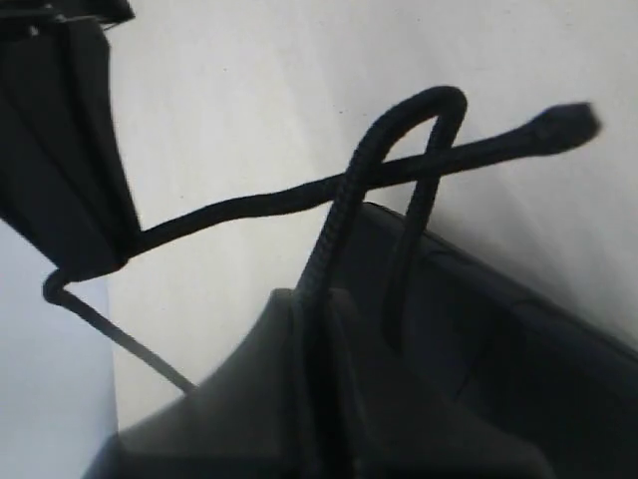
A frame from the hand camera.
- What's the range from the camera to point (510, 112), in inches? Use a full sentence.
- In this image, the depth of point (510, 112) is roughly 9.6 in.
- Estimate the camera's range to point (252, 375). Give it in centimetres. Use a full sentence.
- In this image, the depth of point (252, 375) is roughly 7.6 cm.
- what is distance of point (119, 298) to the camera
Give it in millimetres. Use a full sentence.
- The distance between the lens and point (119, 298) is 529 mm.
